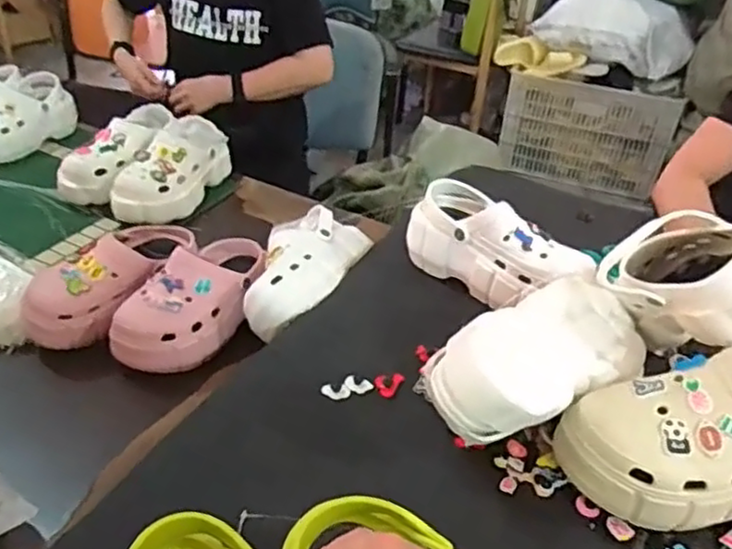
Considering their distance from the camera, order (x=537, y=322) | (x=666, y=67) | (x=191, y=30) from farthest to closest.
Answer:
(x=666, y=67)
(x=191, y=30)
(x=537, y=322)

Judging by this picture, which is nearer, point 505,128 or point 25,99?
point 25,99

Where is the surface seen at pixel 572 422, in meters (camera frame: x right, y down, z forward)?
(0.175, 0.128, 0.577)

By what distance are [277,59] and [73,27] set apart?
3.630 ft

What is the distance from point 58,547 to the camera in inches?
20.64

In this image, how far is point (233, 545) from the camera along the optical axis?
17.46 inches

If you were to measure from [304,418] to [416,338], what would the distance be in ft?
0.582

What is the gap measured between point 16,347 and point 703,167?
0.983 m

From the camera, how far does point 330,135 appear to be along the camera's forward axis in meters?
1.773

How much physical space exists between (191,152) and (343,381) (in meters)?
0.636

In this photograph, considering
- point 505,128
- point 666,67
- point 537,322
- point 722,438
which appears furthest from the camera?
point 505,128

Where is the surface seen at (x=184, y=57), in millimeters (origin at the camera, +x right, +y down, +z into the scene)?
(-440, -513, 1674)

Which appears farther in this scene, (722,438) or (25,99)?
(25,99)

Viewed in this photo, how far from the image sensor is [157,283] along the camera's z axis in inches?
33.32

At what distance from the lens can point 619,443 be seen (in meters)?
0.544

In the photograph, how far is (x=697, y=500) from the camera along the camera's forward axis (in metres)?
0.534

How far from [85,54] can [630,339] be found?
7.158 ft

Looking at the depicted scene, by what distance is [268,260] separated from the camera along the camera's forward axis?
0.891m

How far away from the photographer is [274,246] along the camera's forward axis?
2.980 feet

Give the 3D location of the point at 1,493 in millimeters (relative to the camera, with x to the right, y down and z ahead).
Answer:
(-372, 222, 649)

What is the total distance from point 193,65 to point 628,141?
1.706 metres

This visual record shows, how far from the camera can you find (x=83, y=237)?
108.6cm

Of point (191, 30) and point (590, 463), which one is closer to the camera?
point (590, 463)
